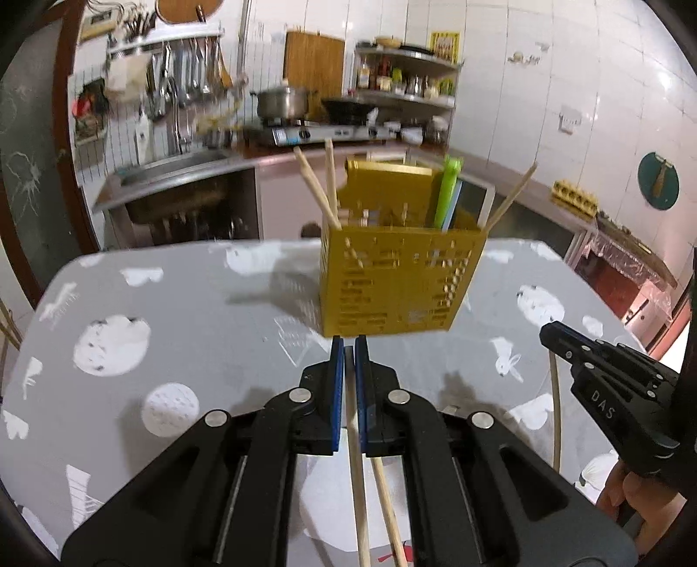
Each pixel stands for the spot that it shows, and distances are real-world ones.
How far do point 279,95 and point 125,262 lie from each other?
1.004 metres

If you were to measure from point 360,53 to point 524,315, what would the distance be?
1.931m

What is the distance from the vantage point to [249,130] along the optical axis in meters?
1.091

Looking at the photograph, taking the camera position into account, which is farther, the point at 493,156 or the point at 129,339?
the point at 493,156

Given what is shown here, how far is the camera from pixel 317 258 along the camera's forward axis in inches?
15.12

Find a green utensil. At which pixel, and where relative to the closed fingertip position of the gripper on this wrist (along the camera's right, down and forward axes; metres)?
[449,192], offset (0.111, -0.128, 0.140)

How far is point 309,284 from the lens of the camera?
0.343 metres

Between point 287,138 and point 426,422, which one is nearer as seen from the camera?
point 426,422

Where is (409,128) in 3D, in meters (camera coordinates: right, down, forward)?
(0.445, -1.089, 1.726)

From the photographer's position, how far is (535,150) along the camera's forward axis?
1282 mm

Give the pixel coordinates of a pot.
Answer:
(281,103)

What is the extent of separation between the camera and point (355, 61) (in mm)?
1429

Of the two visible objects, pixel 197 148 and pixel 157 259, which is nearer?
pixel 157 259

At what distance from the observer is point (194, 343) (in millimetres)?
248

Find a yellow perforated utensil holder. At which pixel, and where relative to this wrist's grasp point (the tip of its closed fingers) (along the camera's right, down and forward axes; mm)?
[401, 279], offset (49, -33, 117)

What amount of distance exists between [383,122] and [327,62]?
25.85 inches

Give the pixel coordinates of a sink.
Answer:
(173, 171)

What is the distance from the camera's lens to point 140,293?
28.6cm

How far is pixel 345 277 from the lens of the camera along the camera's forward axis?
0.237 m

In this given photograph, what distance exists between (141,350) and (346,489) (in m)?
0.248

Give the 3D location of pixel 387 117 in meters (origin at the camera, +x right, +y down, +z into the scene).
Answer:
(0.307, -1.240, 1.817)
